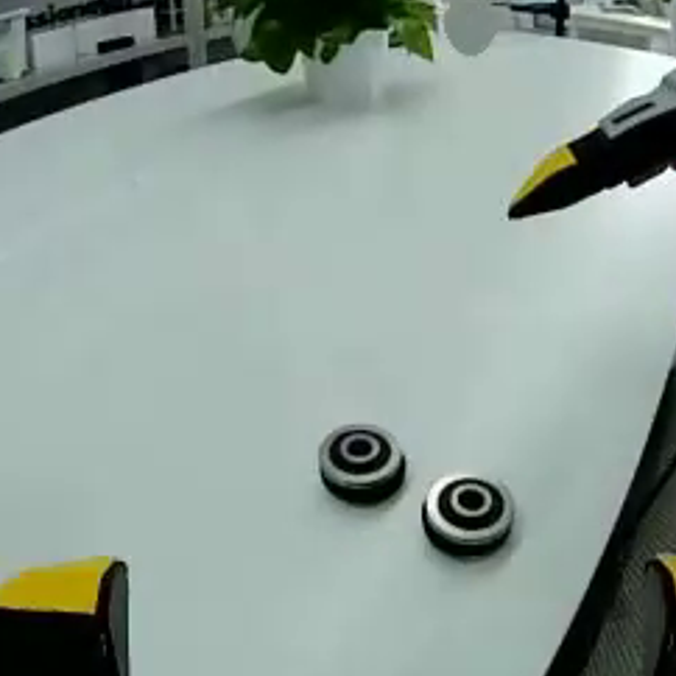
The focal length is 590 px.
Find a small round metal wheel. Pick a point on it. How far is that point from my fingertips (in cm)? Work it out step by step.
Where the fingertips would meet: pixel (428, 574), depth ≈ 11.6 cm
Small round metal wheel: pixel (361, 462), depth ≈ 28.3 cm
Forward = object depth - fingertip depth = 28.3 - 11.6 = 16.7 cm
Right of the fingertips ≈ -2.8 cm
Down from the fingertips ≈ 2.2 cm
Distance = √(forward² + right² + down²) = √(16.7² + (-2.8)² + 2.2²) = 17.1 cm
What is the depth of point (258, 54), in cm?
87.9
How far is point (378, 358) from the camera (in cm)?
38.3
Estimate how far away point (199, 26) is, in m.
2.41
